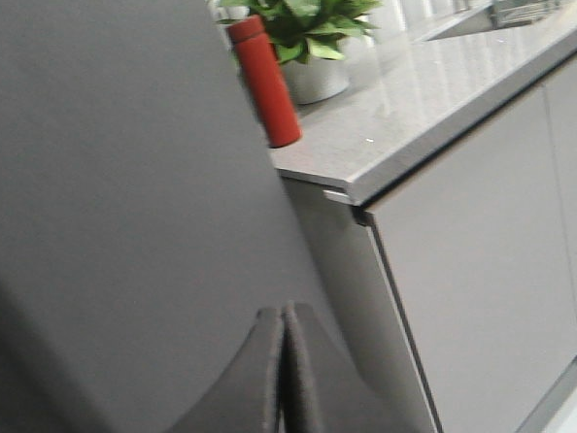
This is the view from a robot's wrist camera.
Question: what is the distance from camera to the potted plant at <307, 21> minus the distance to point <90, 212>
Answer: 0.550 m

Question: From the camera's point of view, is point <552, 351> or point <453, 162> farther away?
Answer: point <552, 351>

Question: The red bottle at <268, 81> is less than 1 m from camera, true? (yes/no)
Answer: yes

Question: distance camera point <492, 202>
Answer: 0.885 m

Question: I want to know how far point <517, 69> is from the camera.
Answer: 0.838 m

Question: Where along the depth axis is point <384, 370>, counting from the camera?
Answer: 0.963 m

Question: what is distance of point <549, 246> to the camera
Answer: 1.036 m

